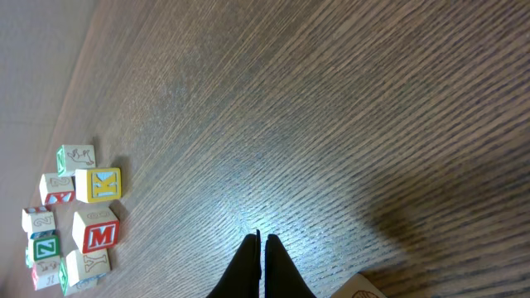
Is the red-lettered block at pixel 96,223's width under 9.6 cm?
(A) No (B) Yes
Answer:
B
